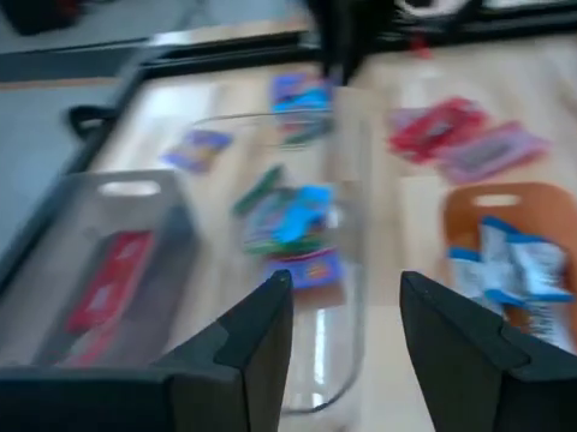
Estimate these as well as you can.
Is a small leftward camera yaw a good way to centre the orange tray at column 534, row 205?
No.
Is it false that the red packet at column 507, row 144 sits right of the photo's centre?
No.
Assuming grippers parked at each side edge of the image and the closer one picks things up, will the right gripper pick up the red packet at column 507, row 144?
Yes.
